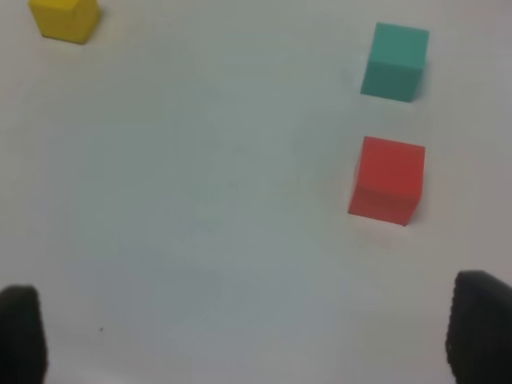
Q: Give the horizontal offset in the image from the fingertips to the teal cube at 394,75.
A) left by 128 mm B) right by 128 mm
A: B
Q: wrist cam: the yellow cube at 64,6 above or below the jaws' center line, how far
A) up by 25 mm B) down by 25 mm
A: A
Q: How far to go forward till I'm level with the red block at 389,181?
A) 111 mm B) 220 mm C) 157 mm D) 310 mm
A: B
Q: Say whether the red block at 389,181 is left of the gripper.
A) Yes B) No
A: B
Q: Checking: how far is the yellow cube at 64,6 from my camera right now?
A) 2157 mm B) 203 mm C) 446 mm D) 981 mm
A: C
